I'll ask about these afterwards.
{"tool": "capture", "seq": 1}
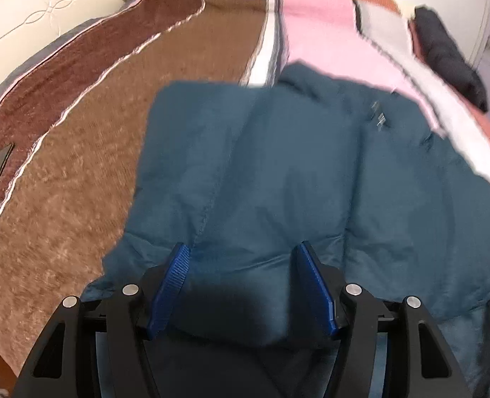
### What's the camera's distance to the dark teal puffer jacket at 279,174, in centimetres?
14.5cm

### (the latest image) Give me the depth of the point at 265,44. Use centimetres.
37.7cm

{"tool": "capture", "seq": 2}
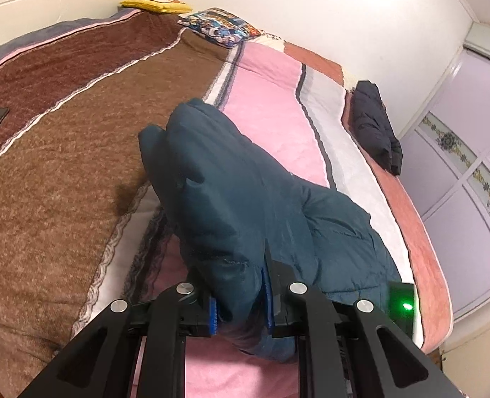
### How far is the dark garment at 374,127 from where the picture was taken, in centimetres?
97.5cm

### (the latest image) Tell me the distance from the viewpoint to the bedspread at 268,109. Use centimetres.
68.7cm

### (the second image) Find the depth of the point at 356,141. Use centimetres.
100.1cm

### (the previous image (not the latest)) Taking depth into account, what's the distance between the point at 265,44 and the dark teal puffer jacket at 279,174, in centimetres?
38.4cm

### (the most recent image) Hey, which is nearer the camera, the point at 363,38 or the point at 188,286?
The point at 188,286

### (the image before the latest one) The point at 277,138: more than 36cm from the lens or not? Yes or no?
No

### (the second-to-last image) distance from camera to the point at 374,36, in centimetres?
64.2cm

